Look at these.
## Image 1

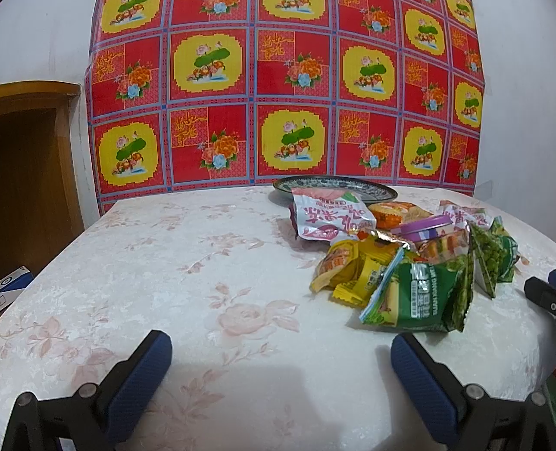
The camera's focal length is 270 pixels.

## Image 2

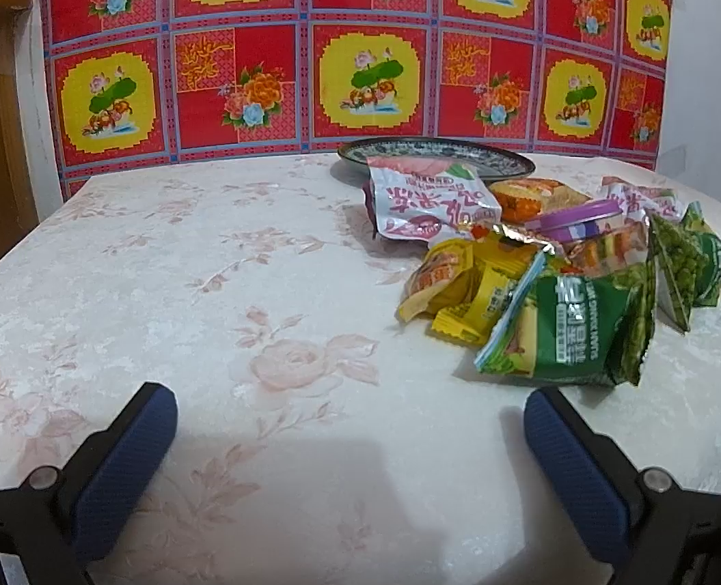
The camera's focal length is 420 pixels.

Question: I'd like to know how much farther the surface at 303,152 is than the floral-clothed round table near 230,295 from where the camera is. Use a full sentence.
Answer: Depth-wise, the surface at 303,152 exceeds the floral-clothed round table near 230,295 by 26.8 cm.

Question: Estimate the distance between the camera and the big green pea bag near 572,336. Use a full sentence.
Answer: The camera is separated from the big green pea bag near 572,336 by 11.7 cm.

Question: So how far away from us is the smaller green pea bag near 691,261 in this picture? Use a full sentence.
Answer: The estimated depth of the smaller green pea bag near 691,261 from the camera is 14.7 cm.

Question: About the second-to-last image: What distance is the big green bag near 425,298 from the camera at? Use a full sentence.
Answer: The depth of the big green bag near 425,298 is 11.0 cm.

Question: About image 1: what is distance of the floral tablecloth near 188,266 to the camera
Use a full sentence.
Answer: The distance from the camera to the floral tablecloth near 188,266 comes out to 18.5 cm.

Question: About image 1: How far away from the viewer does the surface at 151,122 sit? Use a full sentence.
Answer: The photo places the surface at 151,122 at a depth of 39.0 cm.

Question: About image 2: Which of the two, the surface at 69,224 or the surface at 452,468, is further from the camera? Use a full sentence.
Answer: Seen from the camera, of the surface at 69,224 and the surface at 452,468 the further one is the surface at 69,224.

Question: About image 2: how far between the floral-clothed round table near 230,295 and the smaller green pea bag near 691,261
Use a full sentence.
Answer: distance from the floral-clothed round table near 230,295 to the smaller green pea bag near 691,261 is roughly 21.0 cm

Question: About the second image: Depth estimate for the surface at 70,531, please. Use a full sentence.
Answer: The surface at 70,531 sits 5.5 cm from the camera.

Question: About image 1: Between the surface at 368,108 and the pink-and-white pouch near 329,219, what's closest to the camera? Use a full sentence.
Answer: In the depth comparison of the surface at 368,108 and the pink-and-white pouch near 329,219, the closer one is the pink-and-white pouch near 329,219.

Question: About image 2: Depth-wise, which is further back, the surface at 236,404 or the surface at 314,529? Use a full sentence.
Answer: Measured from the camera, the farther of the surface at 236,404 and the surface at 314,529 is the surface at 236,404.

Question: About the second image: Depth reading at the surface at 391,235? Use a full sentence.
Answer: From the look of it, the surface at 391,235 is 20.1 cm from the camera.

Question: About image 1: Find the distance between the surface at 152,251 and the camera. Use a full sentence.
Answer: The surface at 152,251 sits 20.9 cm from the camera.

